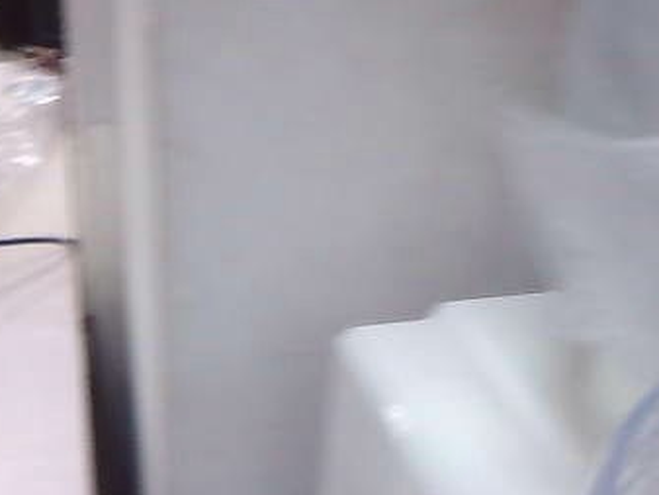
Operator: Estimate depth: point x=18, y=480. I need it in centimeters. Roughly is fine. Don't use digits.
Robot: Fifty-four centimetres
Operator: Distance from camera: which is greater, point x=0, y=137 or point x=176, y=81?
Robot: Point x=0, y=137
Operator: Which lies at the greater depth: point x=347, y=184 or point x=239, y=452?
Robot: Point x=239, y=452
Operator: distance from point x=176, y=81 to point x=18, y=480 (centimeters)? Roughly is fine. Don't use digits.
Robot: Thirty-two centimetres
Operator: Could you tell me how far apart point x=534, y=486 and point x=239, y=452 really are (centimeters)? Roughly is fine. Don't use digits.
Robot: Seventeen centimetres
Operator: For this image, determine the depth of point x=409, y=186. I need it in centimeters. Roughly is fine. Don't use digits.
Robot: Thirty-five centimetres
Operator: the camera and point x=534, y=486 more than 70 centimetres apart? Yes or no?
Robot: No
